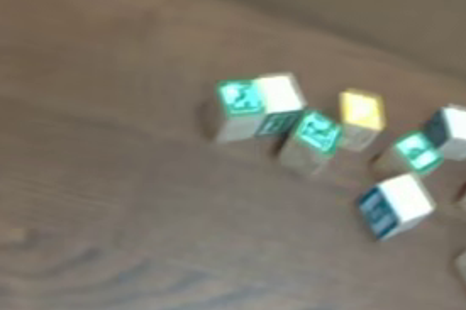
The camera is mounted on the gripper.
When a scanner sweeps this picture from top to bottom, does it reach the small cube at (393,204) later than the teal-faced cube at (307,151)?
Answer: Yes.
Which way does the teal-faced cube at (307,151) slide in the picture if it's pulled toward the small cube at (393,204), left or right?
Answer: Right.
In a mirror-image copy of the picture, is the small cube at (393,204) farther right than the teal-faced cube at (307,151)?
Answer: No.
